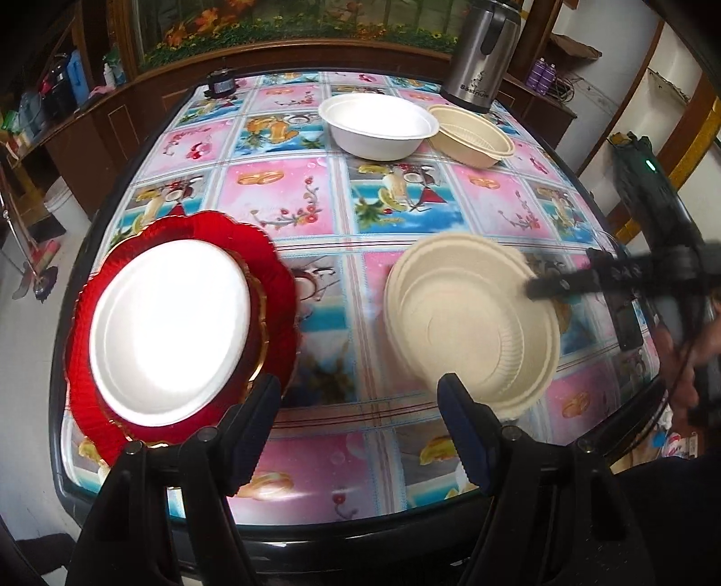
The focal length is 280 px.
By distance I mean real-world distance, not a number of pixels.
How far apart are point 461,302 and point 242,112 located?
45.2cm

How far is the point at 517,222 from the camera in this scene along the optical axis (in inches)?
11.88

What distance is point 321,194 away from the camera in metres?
0.275

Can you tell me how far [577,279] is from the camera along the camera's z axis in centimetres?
14.5

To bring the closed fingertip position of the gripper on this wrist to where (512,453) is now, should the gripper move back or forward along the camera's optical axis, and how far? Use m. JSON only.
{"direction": "back", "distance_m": 0.069}

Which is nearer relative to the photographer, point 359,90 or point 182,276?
point 182,276

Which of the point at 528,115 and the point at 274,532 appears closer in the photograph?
the point at 274,532

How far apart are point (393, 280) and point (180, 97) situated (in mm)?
661

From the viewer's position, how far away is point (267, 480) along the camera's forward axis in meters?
0.150

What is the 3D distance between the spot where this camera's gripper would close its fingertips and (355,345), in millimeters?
76

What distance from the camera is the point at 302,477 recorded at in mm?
155

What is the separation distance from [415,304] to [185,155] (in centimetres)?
36.6

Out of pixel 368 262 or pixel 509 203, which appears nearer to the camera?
pixel 368 262

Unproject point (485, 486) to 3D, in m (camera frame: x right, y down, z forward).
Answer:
(0.036, 0.052, 0.060)

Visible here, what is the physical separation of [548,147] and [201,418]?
748 millimetres

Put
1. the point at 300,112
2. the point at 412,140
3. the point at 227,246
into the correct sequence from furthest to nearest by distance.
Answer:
the point at 300,112 → the point at 412,140 → the point at 227,246

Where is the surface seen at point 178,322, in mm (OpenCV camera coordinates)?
(-129, 13, 167)

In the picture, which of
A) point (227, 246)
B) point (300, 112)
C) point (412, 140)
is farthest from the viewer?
point (300, 112)

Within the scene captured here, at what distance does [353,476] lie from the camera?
0.159 m

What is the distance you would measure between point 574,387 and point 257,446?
0.927ft

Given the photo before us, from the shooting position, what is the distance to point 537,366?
17.8 centimetres

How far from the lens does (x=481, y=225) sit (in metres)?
0.286

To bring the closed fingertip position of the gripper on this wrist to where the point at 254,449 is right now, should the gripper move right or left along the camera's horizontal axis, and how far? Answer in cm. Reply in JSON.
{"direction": "left", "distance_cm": 3.5}

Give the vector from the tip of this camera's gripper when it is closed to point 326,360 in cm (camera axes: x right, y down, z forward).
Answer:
(-2.4, 0.6, 6.8)

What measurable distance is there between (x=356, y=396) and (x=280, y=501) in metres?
0.094

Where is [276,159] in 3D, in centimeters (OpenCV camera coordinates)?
(-10.3, -17.7, 29.6)

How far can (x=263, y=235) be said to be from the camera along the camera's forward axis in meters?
0.185
